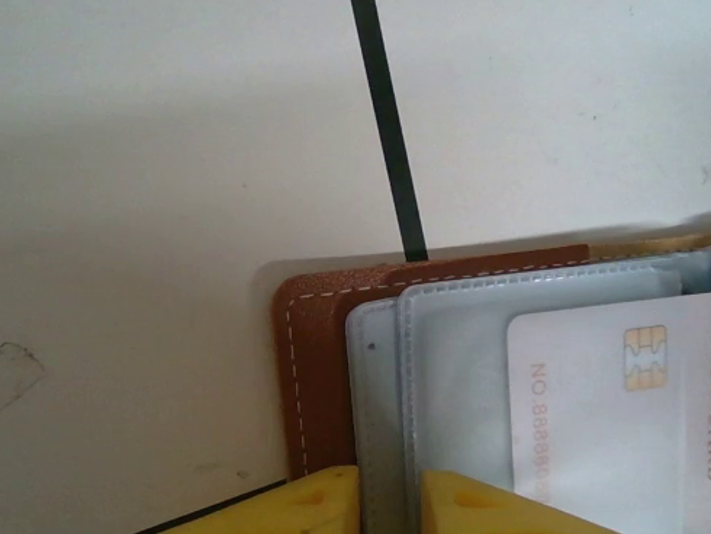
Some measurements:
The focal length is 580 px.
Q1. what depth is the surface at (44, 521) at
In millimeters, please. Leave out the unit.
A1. 84

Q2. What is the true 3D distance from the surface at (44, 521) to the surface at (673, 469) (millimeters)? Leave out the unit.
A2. 105

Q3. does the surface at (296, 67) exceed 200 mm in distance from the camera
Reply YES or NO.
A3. NO

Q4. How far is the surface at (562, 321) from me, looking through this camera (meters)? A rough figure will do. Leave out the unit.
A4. 0.09

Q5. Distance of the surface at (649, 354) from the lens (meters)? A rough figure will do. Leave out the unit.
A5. 0.10

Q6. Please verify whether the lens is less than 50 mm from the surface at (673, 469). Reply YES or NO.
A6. NO

